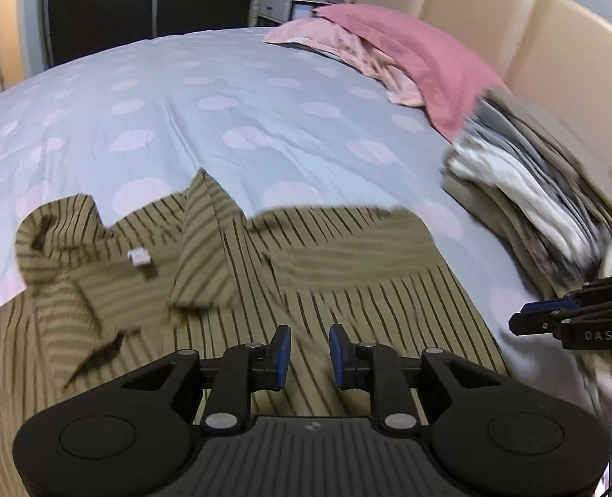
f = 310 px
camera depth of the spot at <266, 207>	33cm.
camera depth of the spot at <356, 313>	25cm.
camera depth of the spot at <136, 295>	23cm.
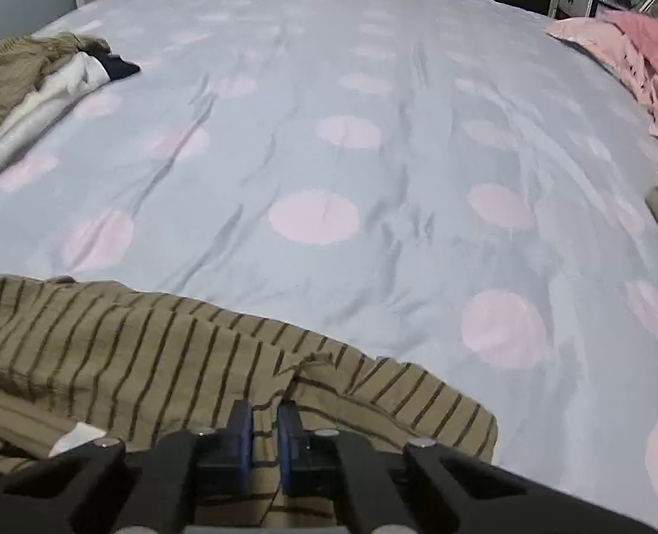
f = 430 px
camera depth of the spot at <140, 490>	6cm.
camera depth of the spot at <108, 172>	38cm.
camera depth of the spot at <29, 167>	39cm.
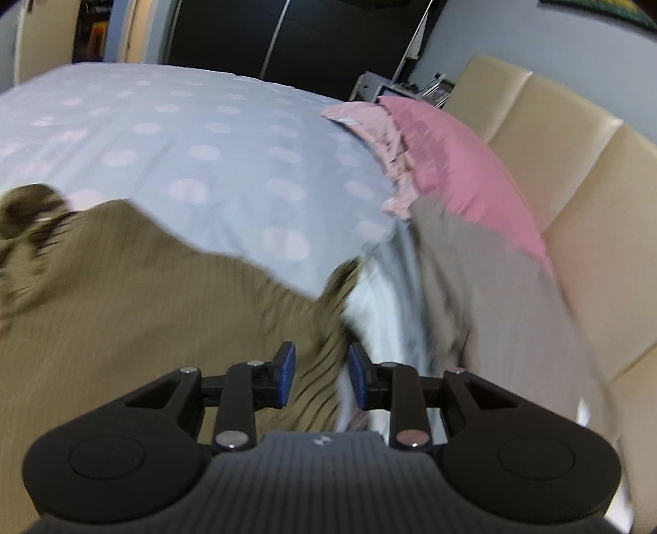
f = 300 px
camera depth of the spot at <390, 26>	154cm.
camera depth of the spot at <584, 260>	61cm.
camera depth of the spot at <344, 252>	49cm.
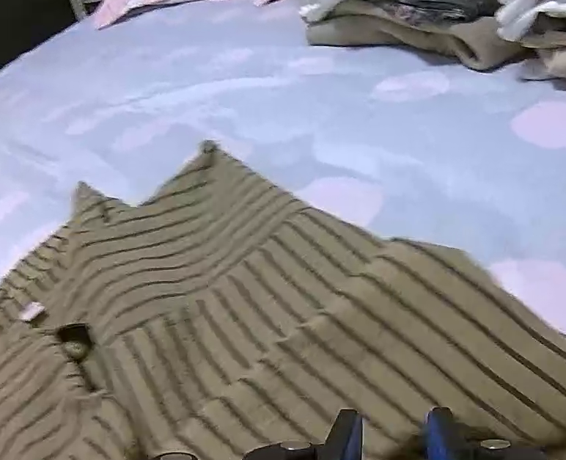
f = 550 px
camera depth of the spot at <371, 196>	35cm.
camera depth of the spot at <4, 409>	25cm.
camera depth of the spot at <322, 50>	60cm.
